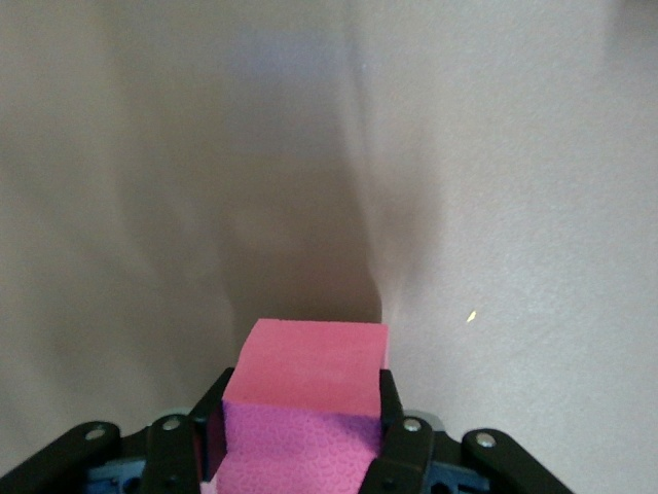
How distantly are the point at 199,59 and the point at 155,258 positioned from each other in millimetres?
96

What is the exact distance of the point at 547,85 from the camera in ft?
0.48

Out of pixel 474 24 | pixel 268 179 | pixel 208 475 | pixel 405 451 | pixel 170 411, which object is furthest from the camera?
pixel 170 411

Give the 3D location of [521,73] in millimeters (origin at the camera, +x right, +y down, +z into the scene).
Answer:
(70, -66, 146)

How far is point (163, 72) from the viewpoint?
6.67 inches

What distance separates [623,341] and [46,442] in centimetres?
32.6

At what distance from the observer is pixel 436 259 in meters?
0.17

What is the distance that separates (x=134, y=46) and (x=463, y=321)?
0.19 meters

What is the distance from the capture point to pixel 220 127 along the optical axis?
172 mm

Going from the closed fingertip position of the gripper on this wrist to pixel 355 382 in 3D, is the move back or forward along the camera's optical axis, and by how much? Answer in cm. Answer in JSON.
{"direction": "back", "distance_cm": 2.5}

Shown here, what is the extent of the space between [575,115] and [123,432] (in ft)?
0.92

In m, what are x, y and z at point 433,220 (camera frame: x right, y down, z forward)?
(0.043, -0.013, 0.168)

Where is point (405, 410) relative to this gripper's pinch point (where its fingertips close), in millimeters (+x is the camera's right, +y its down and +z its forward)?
(47, 17, 33)

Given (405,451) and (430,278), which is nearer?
(405,451)

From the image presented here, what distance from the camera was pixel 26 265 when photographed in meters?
0.21

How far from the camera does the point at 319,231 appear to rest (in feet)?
0.58

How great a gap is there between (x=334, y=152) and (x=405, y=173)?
0.101 ft

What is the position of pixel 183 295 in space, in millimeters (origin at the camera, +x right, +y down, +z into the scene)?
(-75, 22, 201)

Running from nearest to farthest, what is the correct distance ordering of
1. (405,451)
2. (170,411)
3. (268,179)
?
(405,451), (268,179), (170,411)

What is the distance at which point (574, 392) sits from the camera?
17.9cm

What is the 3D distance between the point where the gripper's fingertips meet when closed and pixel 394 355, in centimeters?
4.9

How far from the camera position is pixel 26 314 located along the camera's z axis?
224 mm

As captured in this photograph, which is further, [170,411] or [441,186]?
[170,411]

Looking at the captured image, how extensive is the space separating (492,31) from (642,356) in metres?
0.15

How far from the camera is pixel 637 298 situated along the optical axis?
0.532 ft

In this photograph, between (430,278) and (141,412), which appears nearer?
(430,278)

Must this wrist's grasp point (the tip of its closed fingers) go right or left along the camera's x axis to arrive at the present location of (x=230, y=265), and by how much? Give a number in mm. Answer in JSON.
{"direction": "left", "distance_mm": 38}
